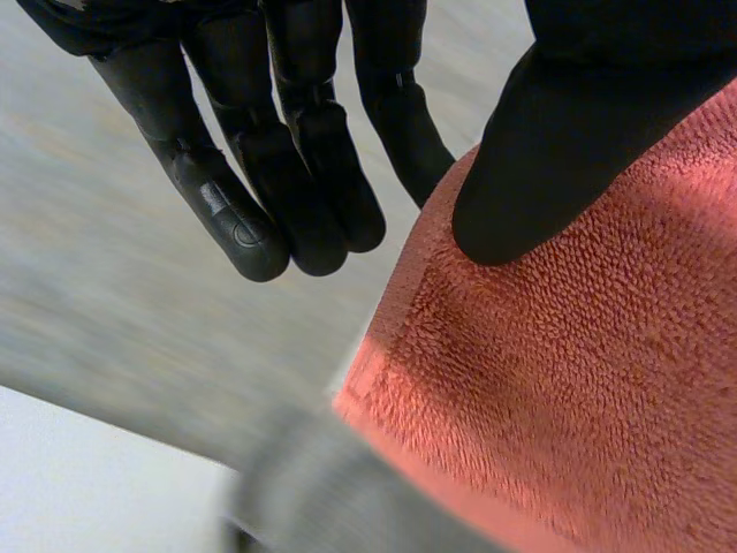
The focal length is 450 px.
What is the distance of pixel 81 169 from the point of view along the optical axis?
0.482 meters

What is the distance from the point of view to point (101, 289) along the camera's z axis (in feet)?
1.687

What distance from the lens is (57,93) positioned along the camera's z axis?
459mm

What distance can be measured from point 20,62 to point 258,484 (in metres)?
0.468

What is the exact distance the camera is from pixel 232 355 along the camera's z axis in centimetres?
57.5

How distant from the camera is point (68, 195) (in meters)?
0.484

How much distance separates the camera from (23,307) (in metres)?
0.495

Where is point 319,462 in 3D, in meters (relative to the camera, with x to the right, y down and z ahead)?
(-0.037, 0.134, 0.332)

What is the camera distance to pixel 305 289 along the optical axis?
590mm

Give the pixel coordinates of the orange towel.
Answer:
(553,393)

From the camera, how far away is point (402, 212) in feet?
2.020

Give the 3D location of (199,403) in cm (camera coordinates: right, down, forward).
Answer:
(-21.6, 15.7, 57.3)

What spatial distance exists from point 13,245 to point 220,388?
0.911 feet

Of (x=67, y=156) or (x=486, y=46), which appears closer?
(x=67, y=156)

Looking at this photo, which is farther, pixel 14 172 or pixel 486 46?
pixel 486 46

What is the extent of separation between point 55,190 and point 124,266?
104mm

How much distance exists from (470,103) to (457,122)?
0.033 meters
